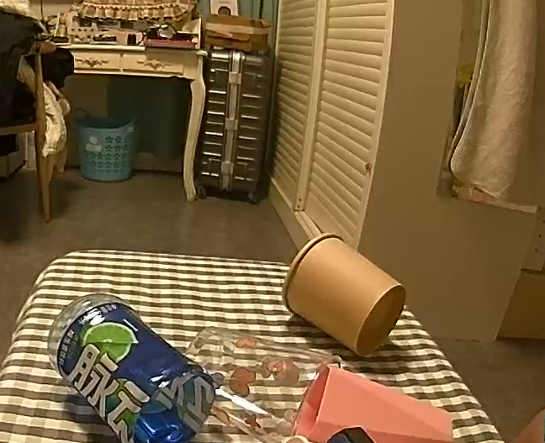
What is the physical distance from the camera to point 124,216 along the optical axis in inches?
83.90

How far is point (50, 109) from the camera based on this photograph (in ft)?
5.90

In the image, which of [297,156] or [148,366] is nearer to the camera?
[148,366]

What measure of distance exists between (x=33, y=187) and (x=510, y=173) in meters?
2.05

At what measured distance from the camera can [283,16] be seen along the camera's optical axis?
8.344 feet

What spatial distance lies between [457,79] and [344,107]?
19.17 inches

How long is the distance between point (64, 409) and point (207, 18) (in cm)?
251.6

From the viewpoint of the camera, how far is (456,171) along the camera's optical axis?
4.564 feet

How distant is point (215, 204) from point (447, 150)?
4.331ft

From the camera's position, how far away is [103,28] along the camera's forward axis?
7.673 ft

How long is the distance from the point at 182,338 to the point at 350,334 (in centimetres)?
14.7

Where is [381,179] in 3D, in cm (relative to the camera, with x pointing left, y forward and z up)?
(-29.7, 137.6, 11.5)

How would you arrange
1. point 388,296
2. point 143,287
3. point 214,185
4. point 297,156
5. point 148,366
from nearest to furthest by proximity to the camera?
point 148,366 → point 388,296 → point 143,287 → point 297,156 → point 214,185

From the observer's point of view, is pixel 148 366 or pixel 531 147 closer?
pixel 148 366

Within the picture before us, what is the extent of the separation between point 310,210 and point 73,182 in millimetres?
1208

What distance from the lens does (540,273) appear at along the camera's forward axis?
1619 mm

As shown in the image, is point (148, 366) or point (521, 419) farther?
point (521, 419)

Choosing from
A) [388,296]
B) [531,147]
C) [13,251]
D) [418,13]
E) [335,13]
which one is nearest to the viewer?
[388,296]

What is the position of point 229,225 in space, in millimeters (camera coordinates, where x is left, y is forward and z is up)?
(185, 2213, -19)

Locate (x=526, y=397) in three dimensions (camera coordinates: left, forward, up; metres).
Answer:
(-0.799, 1.367, -0.474)

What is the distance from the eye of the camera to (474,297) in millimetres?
1573

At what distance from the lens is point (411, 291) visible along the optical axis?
1.52 m

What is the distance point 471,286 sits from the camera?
5.088 ft
